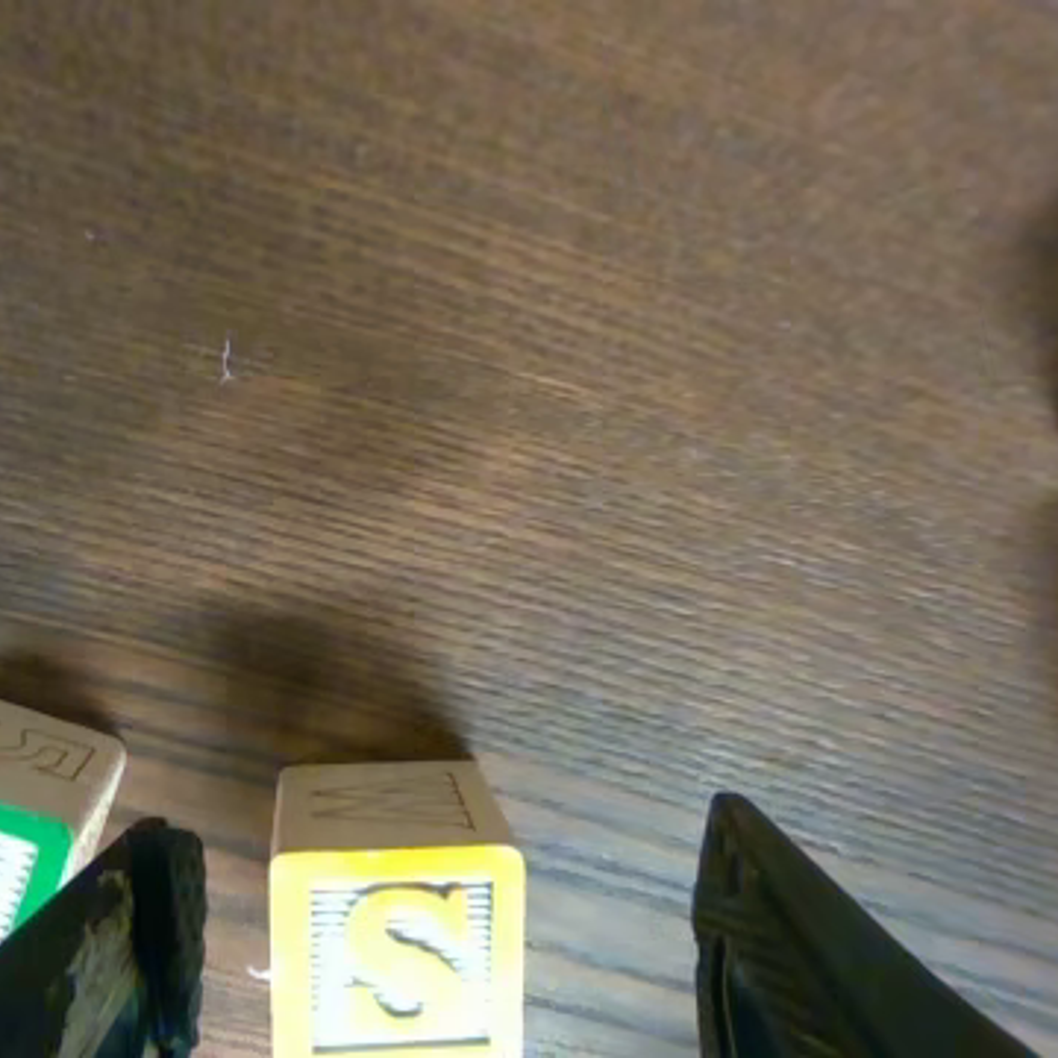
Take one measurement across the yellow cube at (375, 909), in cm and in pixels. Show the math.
Real span ≈ 3.0 cm
Edges: (271, 909), (521, 909)
Span in pixels = 521 − 271 = 250 px
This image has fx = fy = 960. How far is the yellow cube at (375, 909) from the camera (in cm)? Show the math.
Depth = focal length × real span ÷ span in pixels = 960 × 3.0 ÷ 250 = 11.5 cm
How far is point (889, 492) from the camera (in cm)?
14.8
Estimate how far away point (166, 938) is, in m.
0.09
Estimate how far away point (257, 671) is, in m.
0.14
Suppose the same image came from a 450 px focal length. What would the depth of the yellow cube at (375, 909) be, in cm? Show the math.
Depth = focal length × real span ÷ span in pixels = 450 × 3.0 ÷ 250 = 5.4 cm
